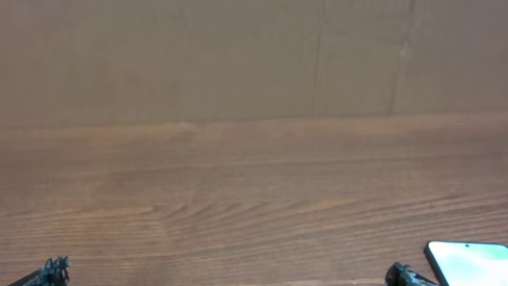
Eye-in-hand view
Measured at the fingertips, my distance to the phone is 30 centimeters.
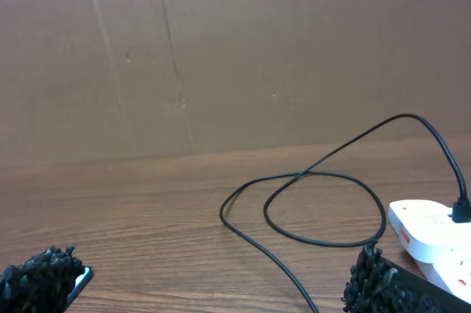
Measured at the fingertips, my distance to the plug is 28 centimeters.
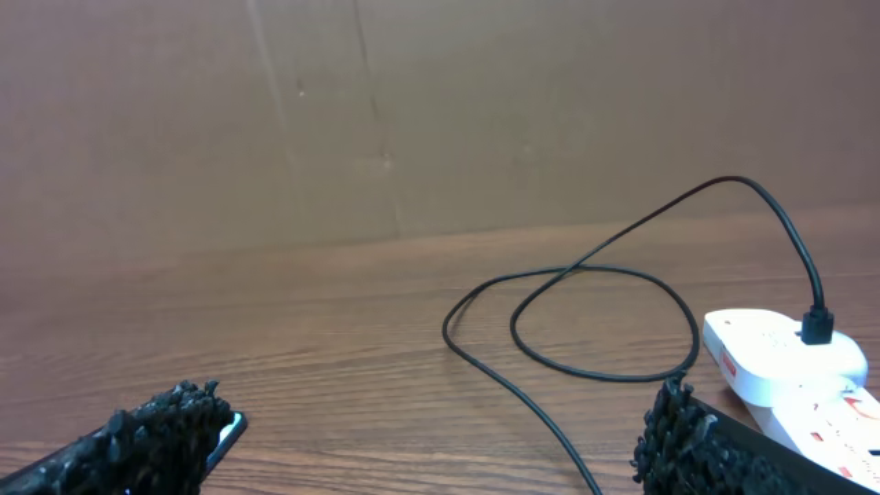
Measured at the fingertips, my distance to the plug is 28 centimeters.
